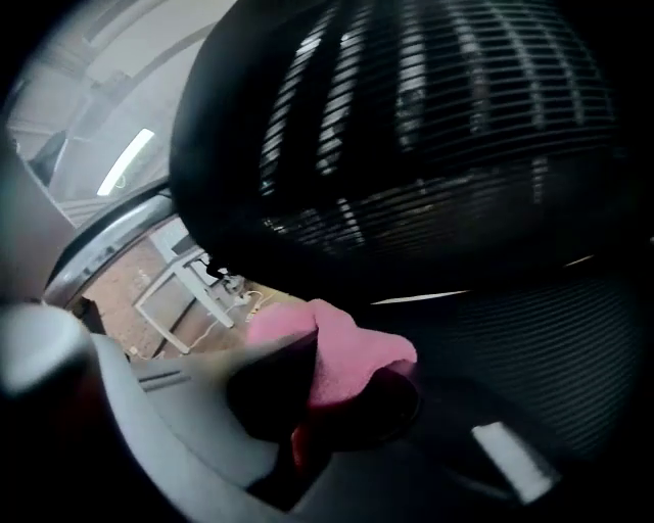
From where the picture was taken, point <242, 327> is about 1.08 m away.
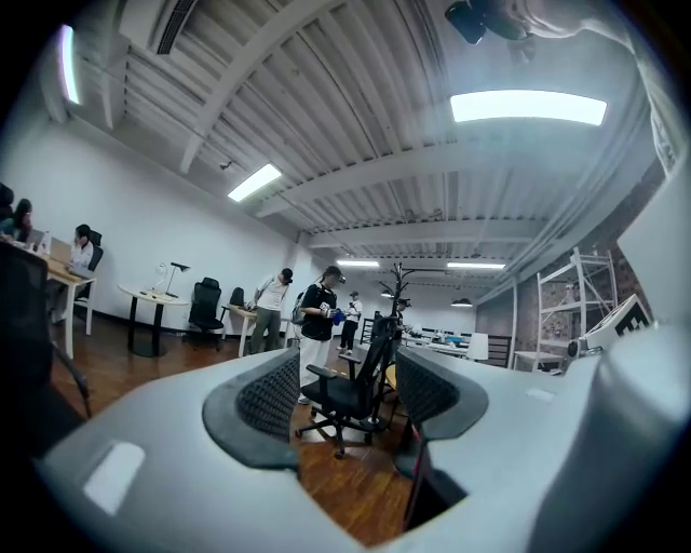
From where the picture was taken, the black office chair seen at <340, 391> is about 1.08 m away.
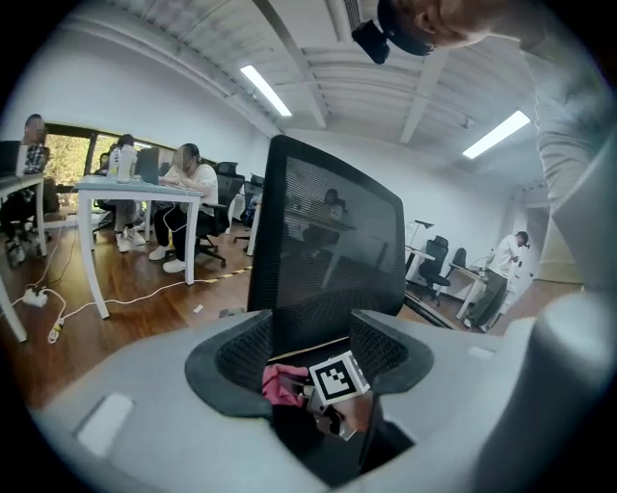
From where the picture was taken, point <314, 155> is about 0.29 m away.
